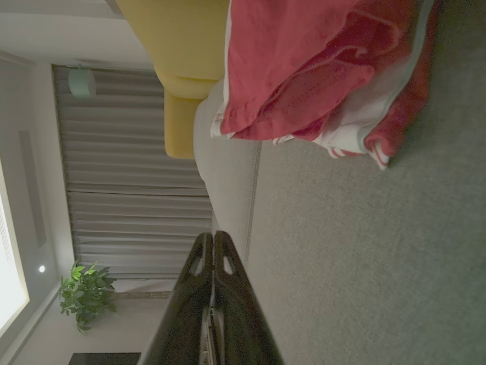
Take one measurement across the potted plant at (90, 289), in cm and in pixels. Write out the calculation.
Real size ~ 69.9 cm
Edge pixels: (61, 312), (107, 276)
Size in the image = sqrt((107 - 61)**2 + (312 - 276)**2) = 58 px
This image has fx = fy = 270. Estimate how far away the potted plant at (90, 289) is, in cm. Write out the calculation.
Depth = focal length * real size / size in the image = 270 * 69.9 / 58 = 325.4 cm
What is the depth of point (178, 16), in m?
0.540
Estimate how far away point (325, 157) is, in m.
0.206
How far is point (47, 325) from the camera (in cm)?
324.2
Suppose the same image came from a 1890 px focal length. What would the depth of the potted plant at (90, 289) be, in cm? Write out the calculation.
Depth = focal length * real size / size in the image = 1890 * 69.9 / 58 = 2277.8 cm
